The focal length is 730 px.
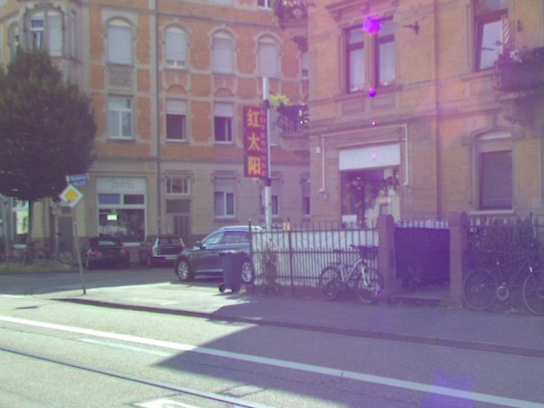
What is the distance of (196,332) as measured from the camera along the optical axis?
11.3 metres

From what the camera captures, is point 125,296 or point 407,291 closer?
point 407,291

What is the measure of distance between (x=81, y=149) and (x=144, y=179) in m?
7.09

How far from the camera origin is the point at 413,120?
20210 millimetres

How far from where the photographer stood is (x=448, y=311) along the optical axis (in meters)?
11.8

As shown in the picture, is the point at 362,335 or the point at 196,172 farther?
the point at 196,172

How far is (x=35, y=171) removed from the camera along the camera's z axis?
31.7 metres

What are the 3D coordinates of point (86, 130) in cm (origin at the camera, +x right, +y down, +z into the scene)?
(-786, -307, 3296)

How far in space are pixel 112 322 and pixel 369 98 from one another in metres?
11.7

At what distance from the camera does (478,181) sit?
752 inches

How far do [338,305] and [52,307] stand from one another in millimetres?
6447

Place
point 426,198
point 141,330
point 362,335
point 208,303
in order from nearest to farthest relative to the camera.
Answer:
point 362,335, point 141,330, point 208,303, point 426,198

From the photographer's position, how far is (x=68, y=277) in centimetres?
2838

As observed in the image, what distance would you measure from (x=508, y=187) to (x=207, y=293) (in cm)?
808

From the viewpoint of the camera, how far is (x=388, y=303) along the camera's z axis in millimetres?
13280

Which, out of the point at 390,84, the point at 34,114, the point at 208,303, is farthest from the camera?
the point at 34,114

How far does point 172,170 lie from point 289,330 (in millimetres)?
29007

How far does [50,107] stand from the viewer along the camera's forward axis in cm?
3154

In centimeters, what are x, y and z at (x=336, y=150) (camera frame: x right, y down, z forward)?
(204, -160, 2251)

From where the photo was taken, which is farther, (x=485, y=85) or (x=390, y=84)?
(x=390, y=84)

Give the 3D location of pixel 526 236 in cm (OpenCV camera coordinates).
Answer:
(428, 52, 1180)

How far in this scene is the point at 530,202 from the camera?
17643 mm

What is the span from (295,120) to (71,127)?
11.9 m
